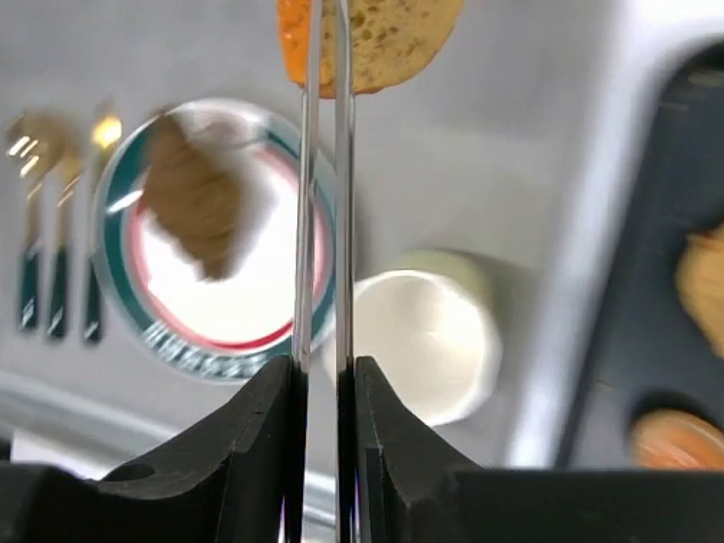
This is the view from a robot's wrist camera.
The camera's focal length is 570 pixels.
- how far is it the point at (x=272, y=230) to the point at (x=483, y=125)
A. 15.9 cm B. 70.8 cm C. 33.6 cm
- A
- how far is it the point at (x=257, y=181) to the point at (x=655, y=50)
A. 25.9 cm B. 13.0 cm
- A
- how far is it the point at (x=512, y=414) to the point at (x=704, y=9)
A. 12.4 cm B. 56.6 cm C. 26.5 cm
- C
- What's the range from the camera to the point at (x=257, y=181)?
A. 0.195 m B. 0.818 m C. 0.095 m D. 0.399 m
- D
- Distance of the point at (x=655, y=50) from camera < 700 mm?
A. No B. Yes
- B
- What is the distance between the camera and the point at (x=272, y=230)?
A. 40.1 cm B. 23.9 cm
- A
